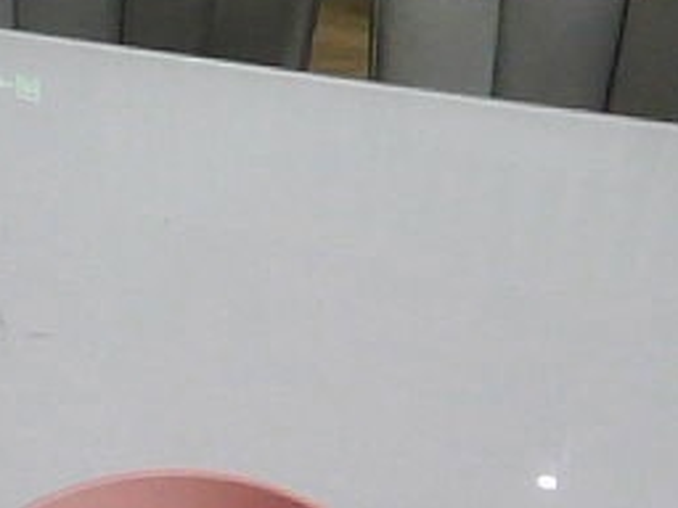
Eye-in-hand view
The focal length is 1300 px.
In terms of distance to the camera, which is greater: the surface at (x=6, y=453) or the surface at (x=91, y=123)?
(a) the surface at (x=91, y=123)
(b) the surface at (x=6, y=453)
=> a
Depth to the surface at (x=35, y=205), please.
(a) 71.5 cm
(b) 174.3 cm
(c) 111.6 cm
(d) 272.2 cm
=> a
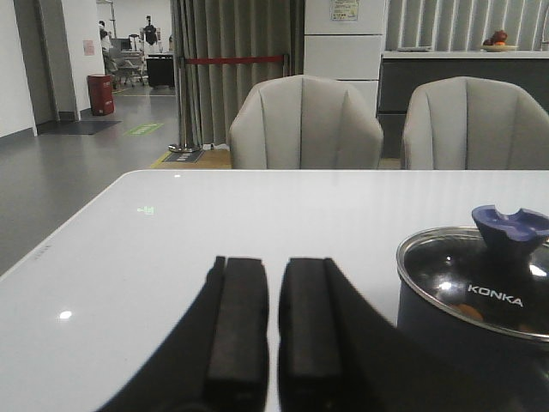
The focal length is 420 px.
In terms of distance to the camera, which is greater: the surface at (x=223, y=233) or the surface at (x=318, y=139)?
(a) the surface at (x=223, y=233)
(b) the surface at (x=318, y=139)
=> b
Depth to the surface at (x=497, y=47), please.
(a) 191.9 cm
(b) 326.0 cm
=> b
